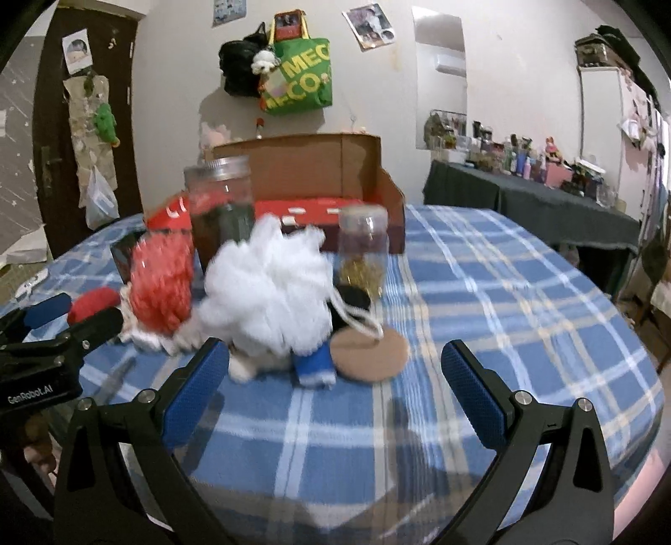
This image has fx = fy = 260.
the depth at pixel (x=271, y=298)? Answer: About 14.0 cm
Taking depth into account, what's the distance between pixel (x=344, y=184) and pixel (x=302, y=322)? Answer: About 42.8 cm
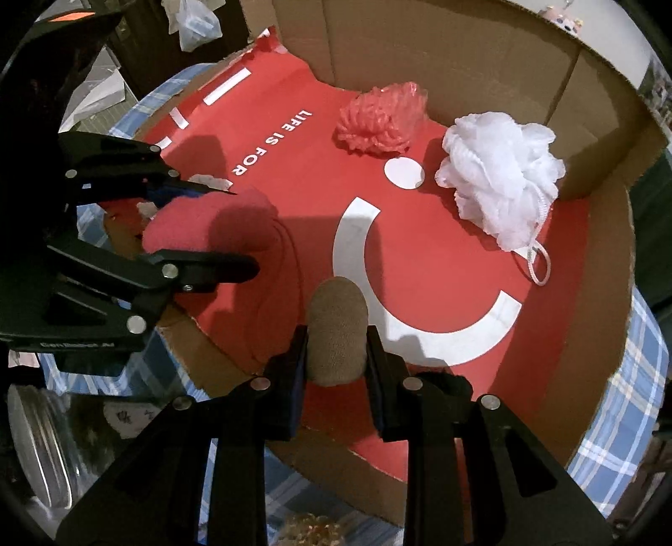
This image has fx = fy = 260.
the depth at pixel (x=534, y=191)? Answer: About 11.8 cm
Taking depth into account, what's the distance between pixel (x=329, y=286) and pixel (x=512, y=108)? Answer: About 19.3 cm
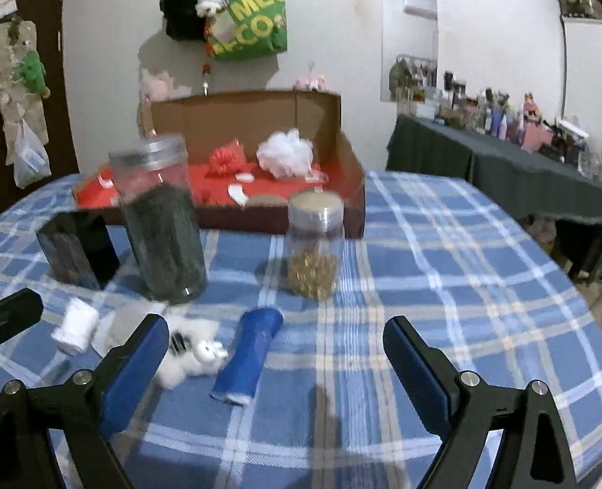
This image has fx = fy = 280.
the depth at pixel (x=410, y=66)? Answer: About 108.8 cm
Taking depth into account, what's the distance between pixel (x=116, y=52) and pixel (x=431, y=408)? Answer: About 171.9 cm
